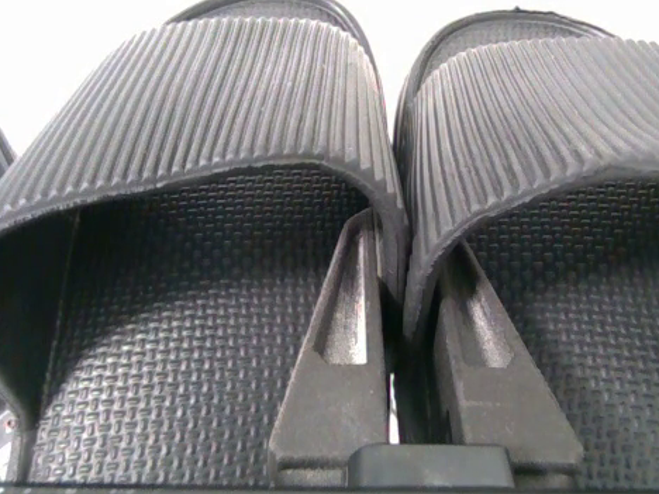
How far off is pixel (245, 304) from whoever took this picture in inches? -> 4.7
Would you say pixel (544, 255) sits under 2.1in away from the camera? -> no
What's the camera's distance to pixel (296, 277) in inches? -> 4.8
how far away is pixel (203, 220) from the camera in this shot
Use inches. -> 5.1
Pixel (587, 248) — depth in inches? -> 4.6
Work out how far pixel (154, 247) is from the camera's viewpoint. Use inches. -> 5.0
Distance from camera to pixel (234, 227): does it exceed 10in? -> no
Can you measure pixel (234, 227) to pixel (154, 247) in inches? -> 0.8
